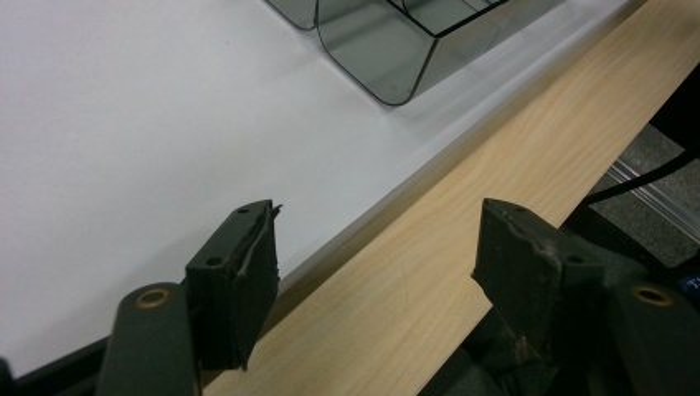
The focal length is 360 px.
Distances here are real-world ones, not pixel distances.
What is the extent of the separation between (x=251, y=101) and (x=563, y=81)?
203 millimetres

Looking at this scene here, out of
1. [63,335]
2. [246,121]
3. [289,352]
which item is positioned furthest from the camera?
[246,121]

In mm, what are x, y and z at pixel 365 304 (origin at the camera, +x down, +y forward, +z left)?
(42, 140, -7)

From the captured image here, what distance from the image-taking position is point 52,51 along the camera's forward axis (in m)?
0.15

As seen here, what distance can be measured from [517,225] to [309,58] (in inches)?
5.36

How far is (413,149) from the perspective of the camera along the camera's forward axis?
15.8cm

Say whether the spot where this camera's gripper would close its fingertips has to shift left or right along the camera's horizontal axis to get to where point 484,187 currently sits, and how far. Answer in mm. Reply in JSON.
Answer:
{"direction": "right", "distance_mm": 58}

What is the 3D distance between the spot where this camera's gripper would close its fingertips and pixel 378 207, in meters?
0.03

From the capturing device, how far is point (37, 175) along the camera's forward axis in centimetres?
12.1

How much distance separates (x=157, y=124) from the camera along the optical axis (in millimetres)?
140

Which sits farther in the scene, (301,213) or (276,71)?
(276,71)

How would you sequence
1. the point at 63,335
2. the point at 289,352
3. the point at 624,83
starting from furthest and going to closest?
the point at 624,83 → the point at 289,352 → the point at 63,335

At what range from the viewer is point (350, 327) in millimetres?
135

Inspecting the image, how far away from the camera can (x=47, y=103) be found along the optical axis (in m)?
0.14

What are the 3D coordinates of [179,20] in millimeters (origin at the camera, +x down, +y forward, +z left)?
(-85, 171, 81)

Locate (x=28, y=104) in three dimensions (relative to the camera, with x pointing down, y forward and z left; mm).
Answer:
(-35, 134, 121)

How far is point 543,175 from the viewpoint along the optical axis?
0.630 ft

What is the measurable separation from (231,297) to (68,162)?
10.2 centimetres

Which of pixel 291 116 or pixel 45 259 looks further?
pixel 291 116

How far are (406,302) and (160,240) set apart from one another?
0.09 metres

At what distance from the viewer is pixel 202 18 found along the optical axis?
0.17 meters

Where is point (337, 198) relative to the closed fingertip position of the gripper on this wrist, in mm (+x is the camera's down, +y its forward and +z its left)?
(-6, 26, 15)

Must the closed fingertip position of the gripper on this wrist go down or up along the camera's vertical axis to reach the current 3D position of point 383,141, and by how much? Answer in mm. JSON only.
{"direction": "up", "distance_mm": 31}

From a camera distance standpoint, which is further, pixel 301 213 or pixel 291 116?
pixel 291 116

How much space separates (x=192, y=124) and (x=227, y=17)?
70mm

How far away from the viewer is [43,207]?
117mm

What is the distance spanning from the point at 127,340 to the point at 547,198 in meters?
0.19
